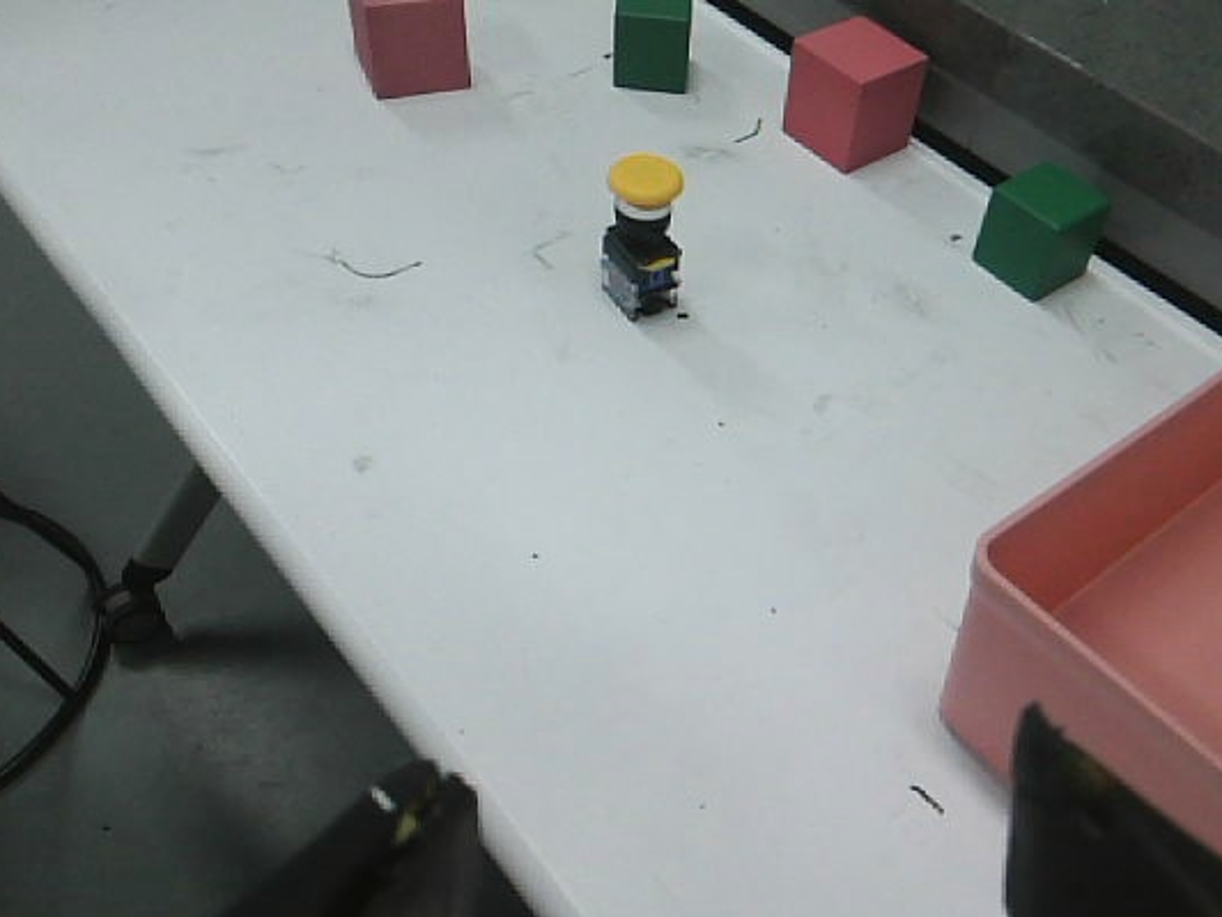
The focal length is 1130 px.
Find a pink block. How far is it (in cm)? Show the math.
Location: (855, 79)
Opposite edges: (790, 79), (918, 109)
Apparent size = √((918 − 790)² + (109 − 79)²) = 131 px
True size ≈ 8.2 cm
Depth = focal length × true size / apparent size = 1130 × 8.2 / 131 = 70.7 cm
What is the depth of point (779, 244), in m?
0.66
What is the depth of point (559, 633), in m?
0.47
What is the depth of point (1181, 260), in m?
0.64
